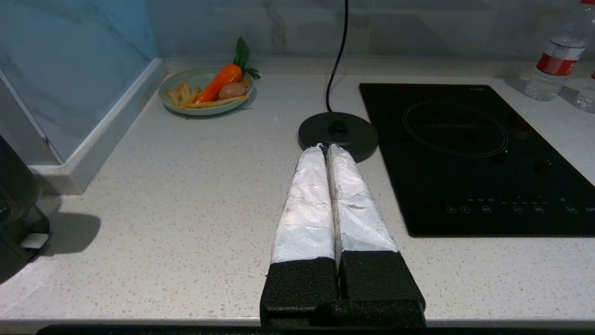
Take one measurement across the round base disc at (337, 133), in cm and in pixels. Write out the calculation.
Real size ≈ 14.1 cm
Opposite edges: (300, 125), (377, 143)
Size in pixels = √((377 - 300)² + (143 - 125)²) = 79 px
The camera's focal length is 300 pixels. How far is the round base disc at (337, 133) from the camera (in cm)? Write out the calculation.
Depth = focal length · real size / size in pixels = 300 · 14.1 / 79 = 53.5 cm
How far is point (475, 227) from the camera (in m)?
0.397
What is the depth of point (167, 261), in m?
0.363
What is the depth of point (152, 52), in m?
0.693
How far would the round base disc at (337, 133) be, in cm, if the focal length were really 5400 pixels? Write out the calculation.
Depth = focal length · real size / size in pixels = 5400 · 14.1 / 79 = 963.8 cm
